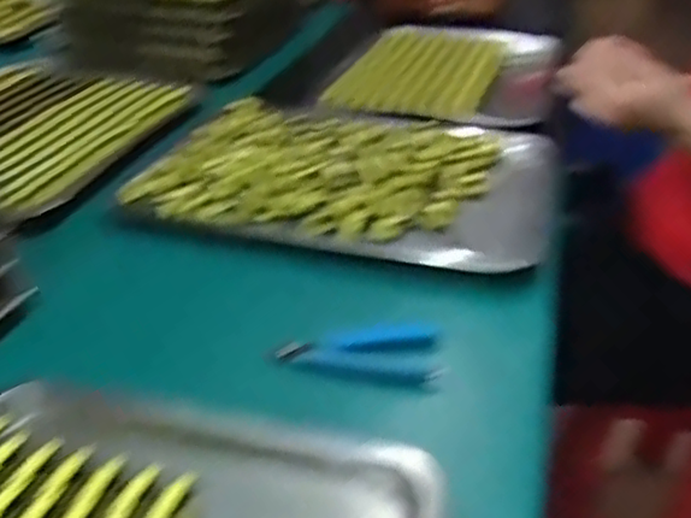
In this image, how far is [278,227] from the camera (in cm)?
62.9

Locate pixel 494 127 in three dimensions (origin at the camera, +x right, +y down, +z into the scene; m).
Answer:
(0.175, -0.155, 0.845)

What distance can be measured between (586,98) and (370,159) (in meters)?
0.293

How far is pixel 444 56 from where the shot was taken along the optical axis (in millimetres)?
1075

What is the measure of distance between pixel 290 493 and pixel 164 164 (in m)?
0.389

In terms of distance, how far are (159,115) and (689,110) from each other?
58.4 centimetres

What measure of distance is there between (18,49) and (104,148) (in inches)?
14.99

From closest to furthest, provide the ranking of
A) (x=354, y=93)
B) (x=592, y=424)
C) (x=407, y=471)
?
(x=407, y=471) < (x=354, y=93) < (x=592, y=424)

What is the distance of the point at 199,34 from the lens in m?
0.973

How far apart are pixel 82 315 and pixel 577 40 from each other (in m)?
2.094

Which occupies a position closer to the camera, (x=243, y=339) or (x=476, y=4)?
(x=243, y=339)

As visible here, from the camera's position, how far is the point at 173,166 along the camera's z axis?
685mm

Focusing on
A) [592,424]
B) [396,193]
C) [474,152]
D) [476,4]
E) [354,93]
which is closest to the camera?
[396,193]

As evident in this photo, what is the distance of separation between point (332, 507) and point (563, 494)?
103.0 cm

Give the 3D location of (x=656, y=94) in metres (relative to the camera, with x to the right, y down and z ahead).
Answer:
(0.330, -0.174, 0.762)

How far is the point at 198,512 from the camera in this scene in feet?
1.231

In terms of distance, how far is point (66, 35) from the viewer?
3.404 ft

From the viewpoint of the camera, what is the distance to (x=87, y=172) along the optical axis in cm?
71.9

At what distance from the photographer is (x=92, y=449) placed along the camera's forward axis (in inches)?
15.73

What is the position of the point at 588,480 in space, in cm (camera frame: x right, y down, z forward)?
(43.7, 39.8, 129.6)

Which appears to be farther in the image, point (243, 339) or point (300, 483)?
point (243, 339)

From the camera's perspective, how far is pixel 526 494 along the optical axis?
41.2cm

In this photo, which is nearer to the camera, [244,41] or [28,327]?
[28,327]
